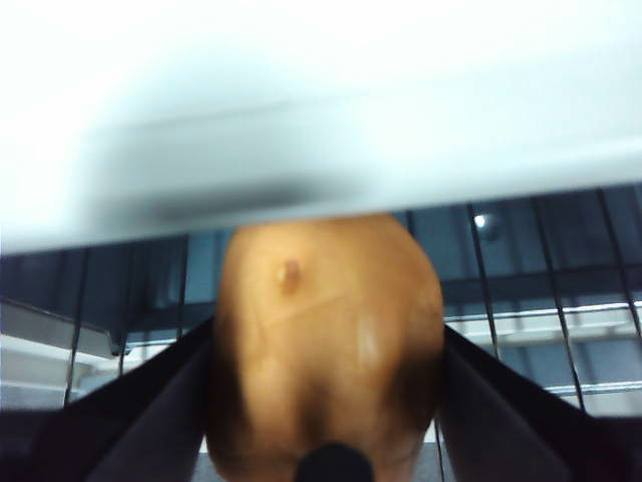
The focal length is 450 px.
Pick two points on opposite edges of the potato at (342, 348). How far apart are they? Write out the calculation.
Actual size ~ 5.5 cm
Opposite edges: (214, 348), (442, 348)
Apparent size = 442 - 214 = 228 px
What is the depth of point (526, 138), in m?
0.066
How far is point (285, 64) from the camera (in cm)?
6.1
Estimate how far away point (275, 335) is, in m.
0.096
